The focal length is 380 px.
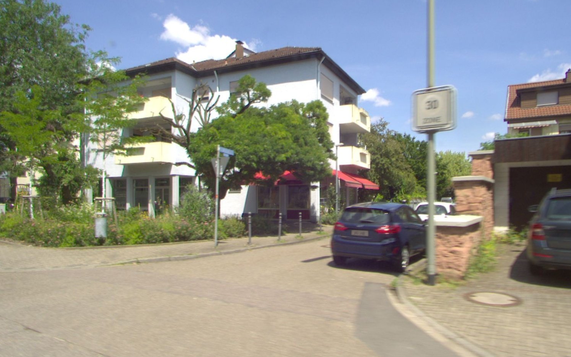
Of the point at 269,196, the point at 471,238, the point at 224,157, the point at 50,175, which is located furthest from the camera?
the point at 269,196

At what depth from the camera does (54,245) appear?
11966 millimetres

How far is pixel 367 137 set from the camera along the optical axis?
33.7 metres

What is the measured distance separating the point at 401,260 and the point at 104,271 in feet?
21.3

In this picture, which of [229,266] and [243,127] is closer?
[229,266]

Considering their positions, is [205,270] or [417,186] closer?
[205,270]

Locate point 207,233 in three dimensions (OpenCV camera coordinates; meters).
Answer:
(-2.75, 1.90, 13.45)

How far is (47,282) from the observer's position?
7.23 meters

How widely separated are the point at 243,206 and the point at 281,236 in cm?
894

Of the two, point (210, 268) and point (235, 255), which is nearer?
point (210, 268)

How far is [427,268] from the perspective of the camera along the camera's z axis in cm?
801

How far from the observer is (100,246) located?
11.5 meters

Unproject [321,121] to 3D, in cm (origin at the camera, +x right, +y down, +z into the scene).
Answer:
(177, -269, 1857)

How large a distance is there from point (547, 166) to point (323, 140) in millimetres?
10284

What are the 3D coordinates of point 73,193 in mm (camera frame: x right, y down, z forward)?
(-12359, 854, 22470)

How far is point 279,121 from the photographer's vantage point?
16.8 m

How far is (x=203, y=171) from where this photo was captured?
17.0m

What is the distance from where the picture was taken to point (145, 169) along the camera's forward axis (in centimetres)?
2623

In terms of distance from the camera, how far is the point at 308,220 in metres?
22.6

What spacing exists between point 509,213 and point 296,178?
34.1ft

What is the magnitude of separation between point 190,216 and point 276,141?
4.22 m

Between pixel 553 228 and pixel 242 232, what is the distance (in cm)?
1093

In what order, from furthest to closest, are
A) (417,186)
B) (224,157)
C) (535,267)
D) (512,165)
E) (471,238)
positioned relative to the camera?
(417,186) > (224,157) > (512,165) > (471,238) > (535,267)
